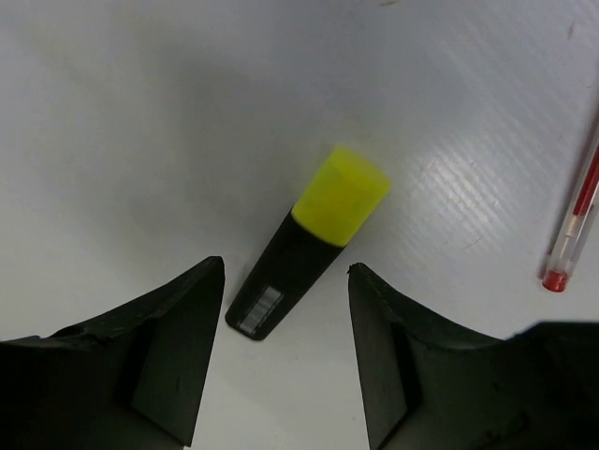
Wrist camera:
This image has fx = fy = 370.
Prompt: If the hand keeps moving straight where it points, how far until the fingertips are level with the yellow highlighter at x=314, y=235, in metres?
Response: 0.010 m

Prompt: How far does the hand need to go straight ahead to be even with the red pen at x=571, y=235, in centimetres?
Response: 0.9 cm

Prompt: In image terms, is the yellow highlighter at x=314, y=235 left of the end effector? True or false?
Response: false

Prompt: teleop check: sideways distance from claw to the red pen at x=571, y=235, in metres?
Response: 0.114 m to the right

